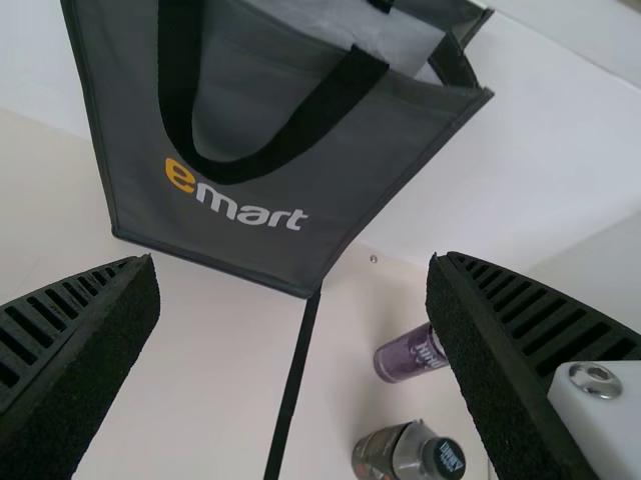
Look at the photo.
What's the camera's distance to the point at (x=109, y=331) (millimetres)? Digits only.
87
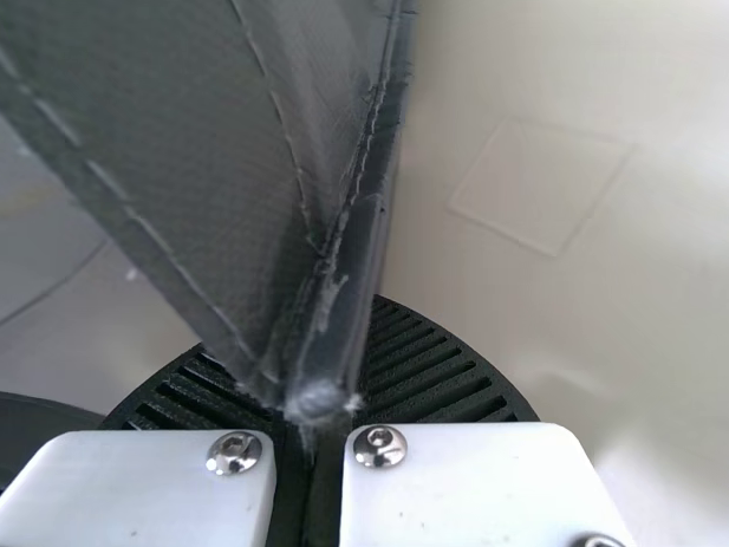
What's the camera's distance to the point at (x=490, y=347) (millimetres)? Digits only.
180
